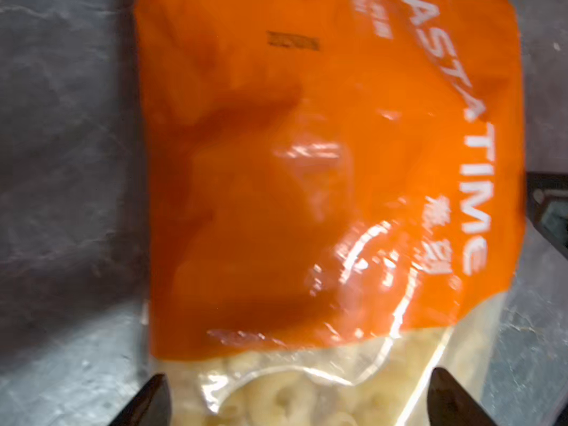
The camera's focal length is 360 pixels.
Input: Find the gripper displacement, left-right and up-down in the camera view, that aligns it with the orange PASTATIME macaroni bag located at (333, 93). Answer in centimeters. No need to be exact.
Output: right: 1 and up: 6
Input: How far is the orange PASTATIME macaroni bag located at (333, 93) in front of your fingers, counting only the gripper's forward direction, in centimeters? No need to be exact. Number only.
Output: 5
